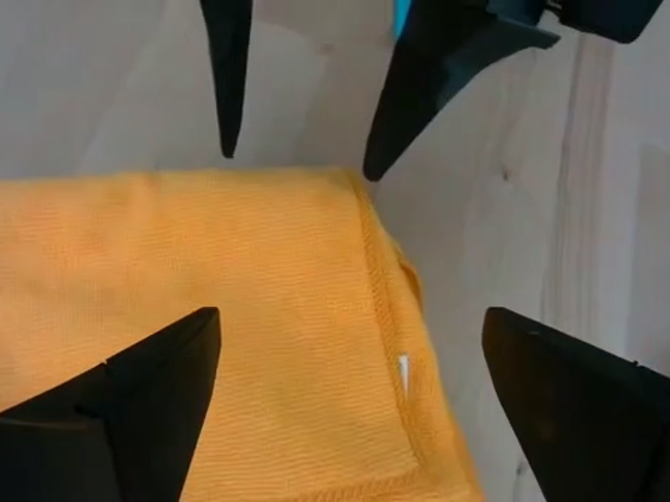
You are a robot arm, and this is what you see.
Q: Which way, and how far, should the hand shift sideways to be centered on the towel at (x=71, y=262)? Tell me briefly.
A: 10.7 cm left, roughly.
Q: How much more must the gripper move forward for its fingers to be level with the towel? Tell me briefly.
A: About 7.4 cm along the axis.
